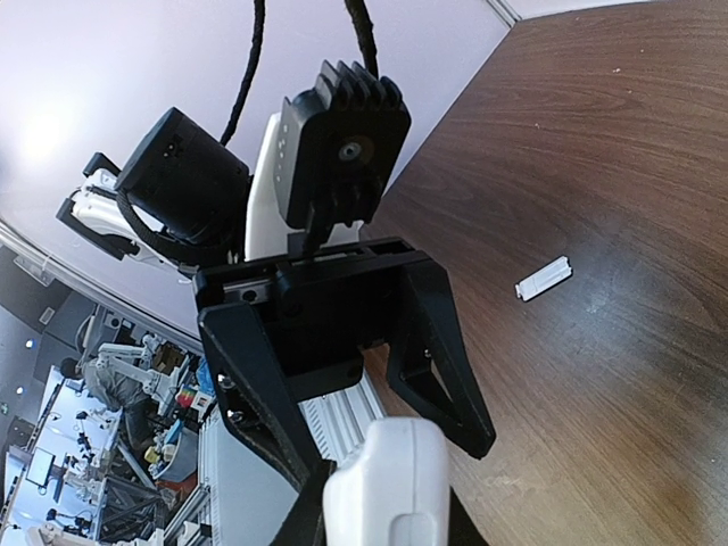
i need the depth for the surface at column 344, row 346
Measure in cm. Tell me briefly.

About 17.7 centimetres.

Estimate the camera's range to the surface at column 215, row 280. Measure in cm. Tell me briefly.

Approximately 14.5 centimetres.

What's the distance to the surface at column 110, row 391 from the camera position in cm? Answer in a sentence.

I'd estimate 289.2 centimetres.

Estimate how far from the lens the surface at column 455, row 245 is. Measure in cm. Tell me briefly.

49.2 centimetres.

The surface at column 188, row 435 or the surface at column 328, row 421: which one is farther away from the camera? Answer in a sentence.

The surface at column 188, row 435, it's more distant.

How far away does the surface at column 234, row 72 sit from the point where this was shot in cm? Answer in a sentence.

I'd estimate 61.8 centimetres.

Not the pixel distance, the real one: how far is the surface at column 328, row 421 from the surface at column 234, row 72 in cm? Tell me briefly.

About 61.6 centimetres, straight-line.

